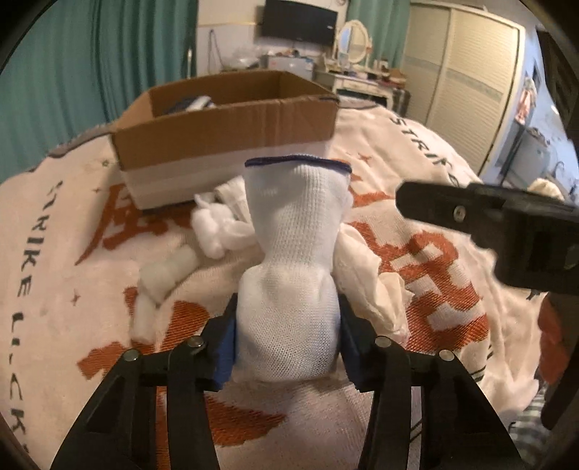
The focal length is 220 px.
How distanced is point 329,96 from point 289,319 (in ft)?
0.63

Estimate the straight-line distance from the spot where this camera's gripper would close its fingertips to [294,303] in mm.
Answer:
42

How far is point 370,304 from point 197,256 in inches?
5.43

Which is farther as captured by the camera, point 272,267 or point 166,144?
point 166,144

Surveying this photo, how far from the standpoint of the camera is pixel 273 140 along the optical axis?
0.19 meters

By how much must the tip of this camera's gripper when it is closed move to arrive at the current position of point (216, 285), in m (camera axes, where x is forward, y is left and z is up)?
(0.035, 0.055, 0.002)

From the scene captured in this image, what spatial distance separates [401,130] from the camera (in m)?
0.37

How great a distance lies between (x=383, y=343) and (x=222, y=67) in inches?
86.10

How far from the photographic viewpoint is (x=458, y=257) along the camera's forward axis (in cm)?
17.1

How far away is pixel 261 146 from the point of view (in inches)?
7.32

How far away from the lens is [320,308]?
9.0 centimetres

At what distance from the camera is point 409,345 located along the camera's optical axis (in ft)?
0.43

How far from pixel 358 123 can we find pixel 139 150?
40.0cm

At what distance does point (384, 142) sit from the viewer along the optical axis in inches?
13.99

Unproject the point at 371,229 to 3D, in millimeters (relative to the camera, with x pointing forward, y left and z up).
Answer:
(206, -81, 13)

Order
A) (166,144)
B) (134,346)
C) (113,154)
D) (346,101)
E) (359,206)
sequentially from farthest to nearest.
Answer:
1. (346,101)
2. (113,154)
3. (359,206)
4. (166,144)
5. (134,346)

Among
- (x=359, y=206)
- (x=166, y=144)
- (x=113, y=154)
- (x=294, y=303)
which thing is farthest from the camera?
(x=113, y=154)

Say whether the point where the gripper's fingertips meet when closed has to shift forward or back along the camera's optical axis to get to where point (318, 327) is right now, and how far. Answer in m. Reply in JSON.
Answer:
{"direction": "back", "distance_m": 0.044}

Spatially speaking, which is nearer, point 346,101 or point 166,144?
point 166,144

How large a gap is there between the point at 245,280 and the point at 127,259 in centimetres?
15.5

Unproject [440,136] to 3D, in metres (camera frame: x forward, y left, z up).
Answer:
(1.744, -1.619, 1.122)

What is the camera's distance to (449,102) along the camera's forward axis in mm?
1466

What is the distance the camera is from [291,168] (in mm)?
109

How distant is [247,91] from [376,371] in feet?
1.22

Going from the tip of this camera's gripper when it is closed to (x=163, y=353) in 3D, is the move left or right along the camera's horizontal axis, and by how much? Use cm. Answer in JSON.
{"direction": "left", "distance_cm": 4.9}

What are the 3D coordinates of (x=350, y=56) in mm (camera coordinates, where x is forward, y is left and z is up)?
(1615, -651, 1903)

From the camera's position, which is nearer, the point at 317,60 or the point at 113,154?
the point at 113,154
